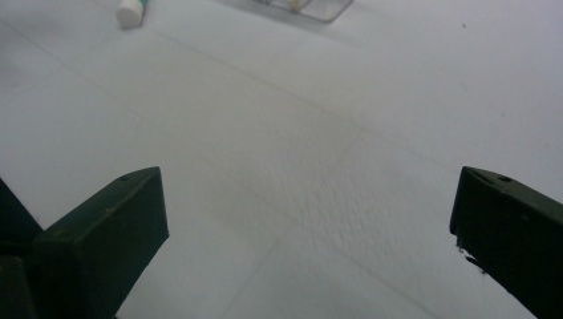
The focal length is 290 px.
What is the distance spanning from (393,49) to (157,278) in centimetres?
27.5

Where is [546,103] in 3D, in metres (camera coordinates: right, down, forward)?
(0.209, -0.044, 0.225)

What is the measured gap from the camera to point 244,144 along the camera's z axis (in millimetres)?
230

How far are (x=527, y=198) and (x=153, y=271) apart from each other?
0.192 m

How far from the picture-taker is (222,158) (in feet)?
0.738

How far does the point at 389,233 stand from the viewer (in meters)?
0.182

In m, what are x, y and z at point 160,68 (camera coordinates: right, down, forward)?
(-0.122, -0.092, 0.291)

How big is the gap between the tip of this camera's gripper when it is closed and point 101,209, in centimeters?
6.9

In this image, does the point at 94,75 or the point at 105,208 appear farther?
the point at 94,75

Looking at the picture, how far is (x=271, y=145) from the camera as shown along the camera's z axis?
0.227m

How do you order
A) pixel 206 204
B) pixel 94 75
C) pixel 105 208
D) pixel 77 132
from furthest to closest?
1. pixel 94 75
2. pixel 77 132
3. pixel 206 204
4. pixel 105 208

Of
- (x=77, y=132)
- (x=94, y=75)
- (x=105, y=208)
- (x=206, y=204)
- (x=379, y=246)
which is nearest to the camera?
(x=105, y=208)

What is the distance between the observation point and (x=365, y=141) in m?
0.221

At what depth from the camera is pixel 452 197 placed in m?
0.191

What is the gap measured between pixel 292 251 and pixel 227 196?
0.201 ft

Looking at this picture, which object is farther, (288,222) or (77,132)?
(77,132)

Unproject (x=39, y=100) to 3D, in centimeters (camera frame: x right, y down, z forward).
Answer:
(-23.8, -5.8, 28.2)

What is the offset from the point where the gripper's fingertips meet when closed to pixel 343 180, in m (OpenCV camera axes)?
(0.035, 0.008, 0.093)

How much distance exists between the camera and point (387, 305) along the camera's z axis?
0.528 feet

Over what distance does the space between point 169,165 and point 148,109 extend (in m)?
0.070

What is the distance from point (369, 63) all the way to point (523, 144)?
0.136 metres

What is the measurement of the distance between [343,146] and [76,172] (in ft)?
0.701

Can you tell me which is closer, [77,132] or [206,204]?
[206,204]

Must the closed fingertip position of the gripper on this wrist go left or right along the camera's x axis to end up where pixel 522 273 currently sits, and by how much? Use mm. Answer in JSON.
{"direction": "right", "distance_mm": 50}

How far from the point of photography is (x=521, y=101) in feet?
0.750

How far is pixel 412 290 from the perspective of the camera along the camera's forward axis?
16.4 centimetres

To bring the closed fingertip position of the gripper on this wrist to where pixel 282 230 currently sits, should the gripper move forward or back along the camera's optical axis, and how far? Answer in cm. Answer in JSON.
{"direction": "forward", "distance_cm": 7.7}
